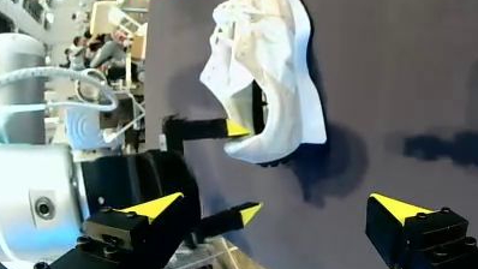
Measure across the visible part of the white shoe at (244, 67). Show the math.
True size ≈ 13.3 cm
Opposite edges: (202, 73), (305, 59)
Size in the image = √((305 - 202)² + (73 - 59)²) = 104 px
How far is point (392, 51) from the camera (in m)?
0.26
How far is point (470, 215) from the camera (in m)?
0.19
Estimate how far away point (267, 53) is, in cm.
27.6
